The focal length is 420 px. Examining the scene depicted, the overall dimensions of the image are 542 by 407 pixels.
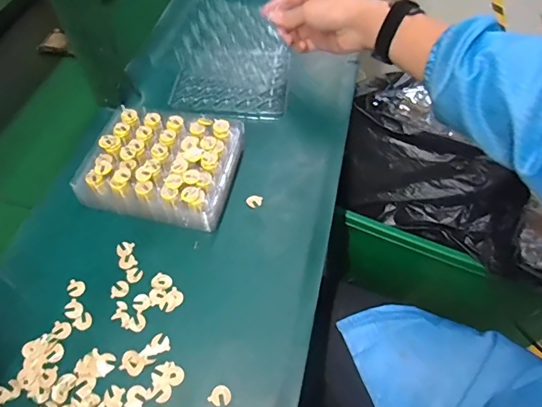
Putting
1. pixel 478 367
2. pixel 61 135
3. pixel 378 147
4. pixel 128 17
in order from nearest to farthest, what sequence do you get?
pixel 478 367 → pixel 61 135 → pixel 378 147 → pixel 128 17

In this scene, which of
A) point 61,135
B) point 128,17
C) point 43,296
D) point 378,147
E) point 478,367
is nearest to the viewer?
point 43,296

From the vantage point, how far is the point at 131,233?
1.565 feet

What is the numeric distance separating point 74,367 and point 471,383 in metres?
0.42

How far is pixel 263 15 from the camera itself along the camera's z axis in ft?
1.94

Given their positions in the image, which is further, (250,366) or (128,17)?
(128,17)

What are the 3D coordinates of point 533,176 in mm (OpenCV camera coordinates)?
(223, -24, 387)

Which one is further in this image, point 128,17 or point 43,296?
point 128,17

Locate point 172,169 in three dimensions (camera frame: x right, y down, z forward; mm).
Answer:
(-113, -40, 475)

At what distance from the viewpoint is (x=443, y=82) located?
0.43 m

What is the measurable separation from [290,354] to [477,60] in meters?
0.33

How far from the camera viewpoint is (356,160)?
2.208 feet

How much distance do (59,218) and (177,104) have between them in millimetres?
228

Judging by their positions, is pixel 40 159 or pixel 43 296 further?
pixel 40 159

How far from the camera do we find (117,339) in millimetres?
409

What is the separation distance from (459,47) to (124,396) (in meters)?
0.46

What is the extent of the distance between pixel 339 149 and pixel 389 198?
0.15 metres

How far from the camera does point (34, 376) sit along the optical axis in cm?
38.4

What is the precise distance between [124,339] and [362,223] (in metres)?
0.40

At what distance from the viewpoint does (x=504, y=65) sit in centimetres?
39.6

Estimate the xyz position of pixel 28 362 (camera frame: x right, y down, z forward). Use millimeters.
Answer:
(-234, 153, 391)

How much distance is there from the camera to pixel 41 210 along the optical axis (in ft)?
1.64

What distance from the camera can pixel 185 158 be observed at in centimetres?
48.5
